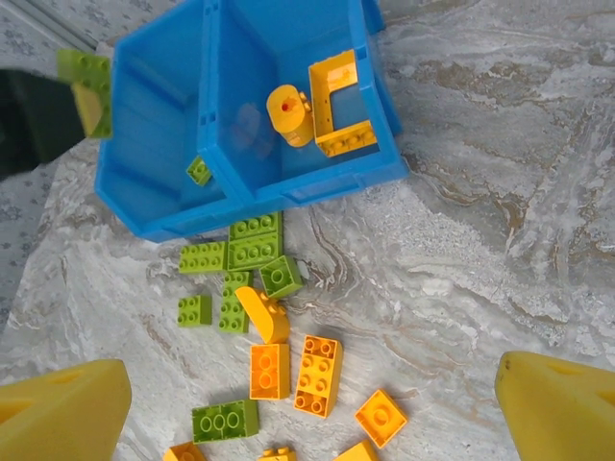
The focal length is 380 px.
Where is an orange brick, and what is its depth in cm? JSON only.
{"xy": [270, 359], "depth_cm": 34.5}
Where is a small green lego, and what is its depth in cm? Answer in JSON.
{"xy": [281, 276], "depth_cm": 37.4}
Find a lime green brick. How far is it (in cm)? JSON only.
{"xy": [86, 69], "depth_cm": 27.0}
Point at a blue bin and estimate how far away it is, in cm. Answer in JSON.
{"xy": [223, 42], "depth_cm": 36.9}
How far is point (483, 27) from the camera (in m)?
0.362
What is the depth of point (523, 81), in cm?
33.0
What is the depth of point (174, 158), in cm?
48.9
